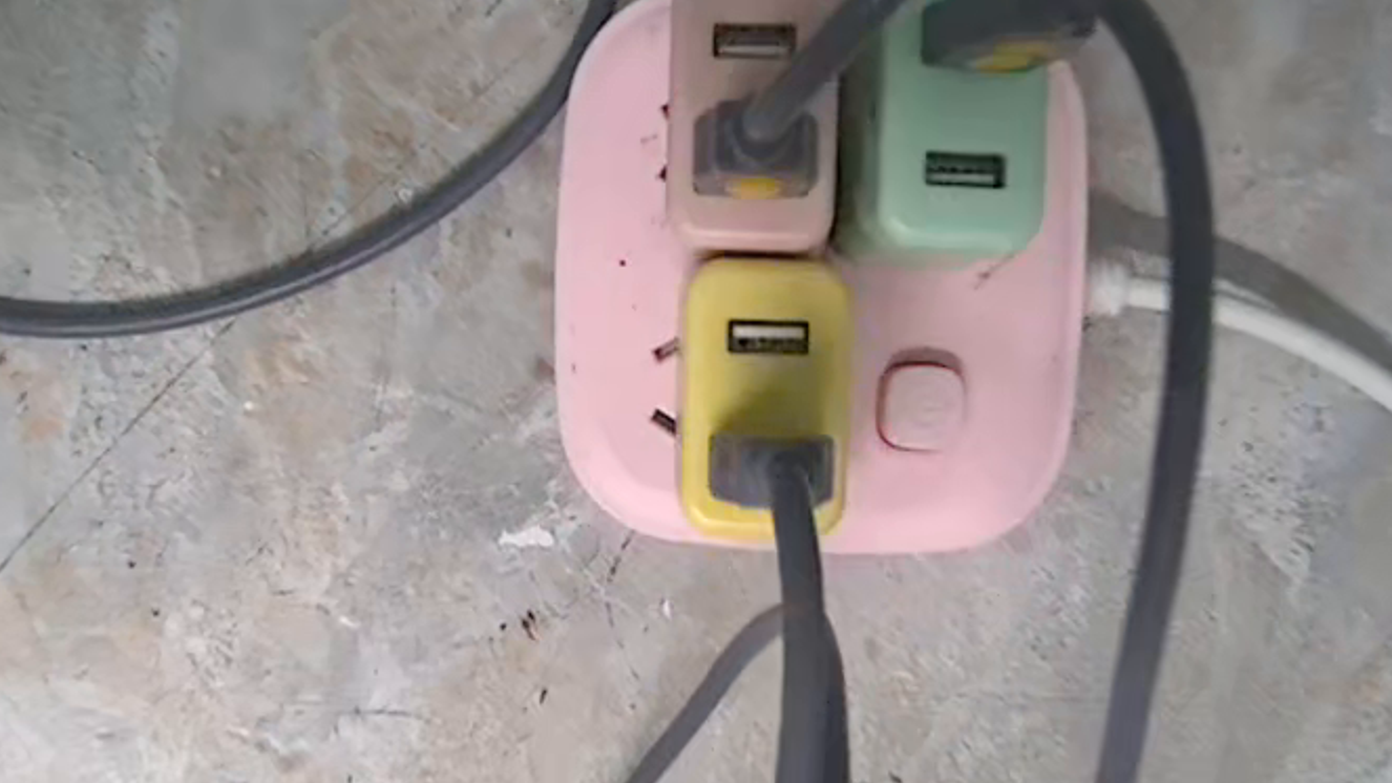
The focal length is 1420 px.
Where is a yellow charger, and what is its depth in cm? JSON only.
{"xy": [767, 315], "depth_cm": 21.7}
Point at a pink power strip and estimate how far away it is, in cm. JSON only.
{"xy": [964, 343], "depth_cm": 26.2}
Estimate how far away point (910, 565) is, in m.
0.295
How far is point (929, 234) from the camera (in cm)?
21.6
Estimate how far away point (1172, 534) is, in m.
0.286
